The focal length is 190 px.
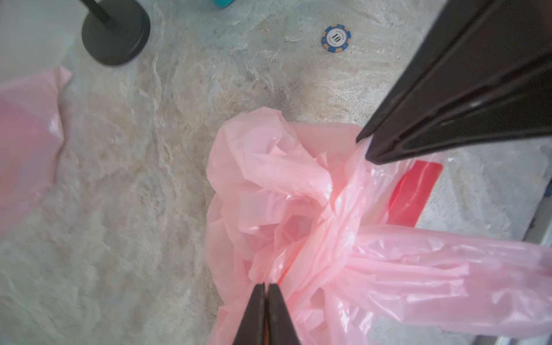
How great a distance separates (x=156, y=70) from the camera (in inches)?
11.67

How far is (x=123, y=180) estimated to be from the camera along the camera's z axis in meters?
0.280

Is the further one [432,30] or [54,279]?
[54,279]

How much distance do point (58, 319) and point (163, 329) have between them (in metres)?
0.157

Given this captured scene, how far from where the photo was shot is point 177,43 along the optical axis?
29.8 cm

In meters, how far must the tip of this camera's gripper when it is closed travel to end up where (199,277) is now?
0.195

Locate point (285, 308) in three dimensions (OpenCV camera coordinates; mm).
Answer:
(6, 46, 74)

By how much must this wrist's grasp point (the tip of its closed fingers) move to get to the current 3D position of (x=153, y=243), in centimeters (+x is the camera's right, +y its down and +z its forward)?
(-15.9, 3.2, 17.0)

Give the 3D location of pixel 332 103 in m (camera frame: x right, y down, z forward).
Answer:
(0.086, -0.097, 0.262)

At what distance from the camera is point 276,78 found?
0.275 meters

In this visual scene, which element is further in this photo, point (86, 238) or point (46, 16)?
point (46, 16)

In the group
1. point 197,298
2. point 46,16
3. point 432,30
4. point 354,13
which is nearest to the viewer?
point 432,30

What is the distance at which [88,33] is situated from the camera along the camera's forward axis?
12.00 inches

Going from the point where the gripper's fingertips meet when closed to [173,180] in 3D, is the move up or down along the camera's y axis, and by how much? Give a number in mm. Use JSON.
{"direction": "up", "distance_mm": 49}

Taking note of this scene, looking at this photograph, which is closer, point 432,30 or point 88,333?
point 432,30

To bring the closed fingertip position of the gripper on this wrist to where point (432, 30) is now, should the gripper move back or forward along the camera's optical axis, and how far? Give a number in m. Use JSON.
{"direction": "back", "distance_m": 0.027}

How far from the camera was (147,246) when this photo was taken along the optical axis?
0.265 m

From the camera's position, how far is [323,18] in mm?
278

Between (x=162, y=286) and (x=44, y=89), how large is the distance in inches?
11.95

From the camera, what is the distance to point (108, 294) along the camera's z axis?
263mm

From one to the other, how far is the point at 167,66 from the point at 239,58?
0.113m

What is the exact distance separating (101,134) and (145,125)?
0.072 meters

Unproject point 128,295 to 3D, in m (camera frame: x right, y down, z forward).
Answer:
(-0.191, 0.147, 0.260)

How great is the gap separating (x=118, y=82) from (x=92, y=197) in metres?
0.168

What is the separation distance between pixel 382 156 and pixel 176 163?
0.257m

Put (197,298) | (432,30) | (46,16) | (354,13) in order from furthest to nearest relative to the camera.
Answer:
(46,16), (354,13), (197,298), (432,30)

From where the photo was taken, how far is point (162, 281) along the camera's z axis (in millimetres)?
258
